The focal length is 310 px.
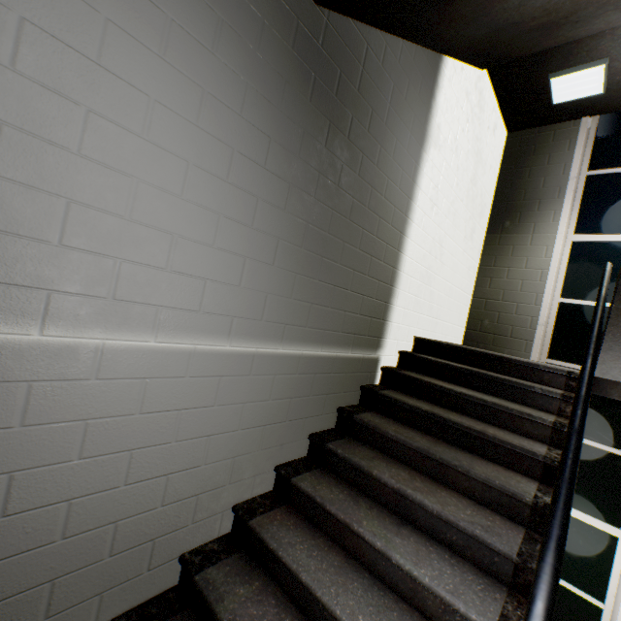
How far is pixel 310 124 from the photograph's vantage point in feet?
6.17

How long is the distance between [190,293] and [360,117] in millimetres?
1748

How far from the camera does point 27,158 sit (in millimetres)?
1020

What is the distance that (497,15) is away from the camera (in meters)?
2.27

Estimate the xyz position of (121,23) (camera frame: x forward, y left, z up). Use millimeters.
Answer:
(1144, 695, 1056)

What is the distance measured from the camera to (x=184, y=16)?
129cm

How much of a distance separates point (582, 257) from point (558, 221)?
57 centimetres

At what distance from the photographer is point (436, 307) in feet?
12.6

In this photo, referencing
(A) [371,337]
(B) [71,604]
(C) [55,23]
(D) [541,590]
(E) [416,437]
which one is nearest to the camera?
(D) [541,590]

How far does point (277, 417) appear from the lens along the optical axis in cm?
207

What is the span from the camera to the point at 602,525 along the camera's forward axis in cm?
370

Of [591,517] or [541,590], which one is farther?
[591,517]

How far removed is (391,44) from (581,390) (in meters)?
2.62

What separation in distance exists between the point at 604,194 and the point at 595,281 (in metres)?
1.17

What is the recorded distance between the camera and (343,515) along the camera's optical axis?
1.75m

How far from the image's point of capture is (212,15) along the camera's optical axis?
1372 millimetres

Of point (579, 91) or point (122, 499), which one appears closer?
point (122, 499)

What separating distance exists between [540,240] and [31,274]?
5.38 meters

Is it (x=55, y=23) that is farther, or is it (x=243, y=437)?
(x=243, y=437)

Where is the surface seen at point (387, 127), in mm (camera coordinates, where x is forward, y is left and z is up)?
(2477, -615, 1459)

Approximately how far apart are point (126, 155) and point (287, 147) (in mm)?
883

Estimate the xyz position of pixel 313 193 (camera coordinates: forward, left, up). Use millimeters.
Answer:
(1996, -22, 752)

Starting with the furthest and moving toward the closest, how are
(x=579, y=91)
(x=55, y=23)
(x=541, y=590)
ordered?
(x=579, y=91) → (x=55, y=23) → (x=541, y=590)
